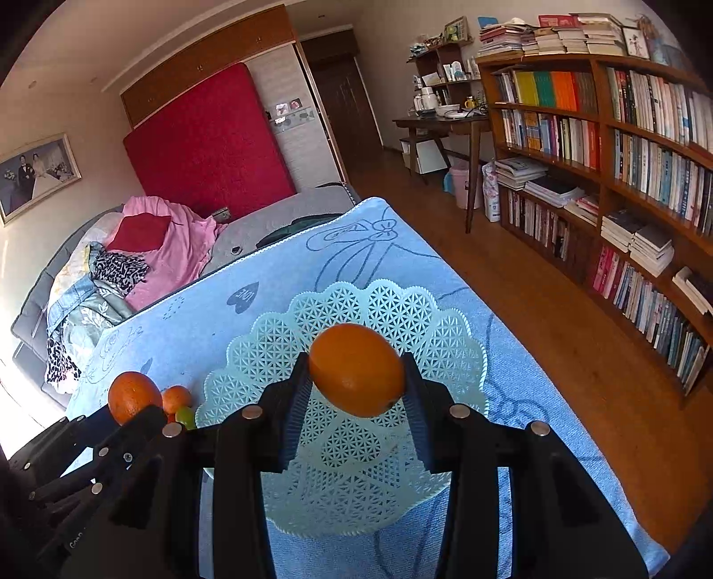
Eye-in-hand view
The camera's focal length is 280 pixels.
In camera coordinates, the orange fruit seen at 357,370 has a depth of one hundred millimetres.
The orange fruit seen at 357,370 lies at a distance from the blue towel seen at 177,340 of about four hundred fourteen millimetres.
The blue towel seen at 177,340 appears at a camera distance of three hundred eighty-six millimetres.
The estimated width of the orange fruit seen at 357,370 is forty-two millimetres.
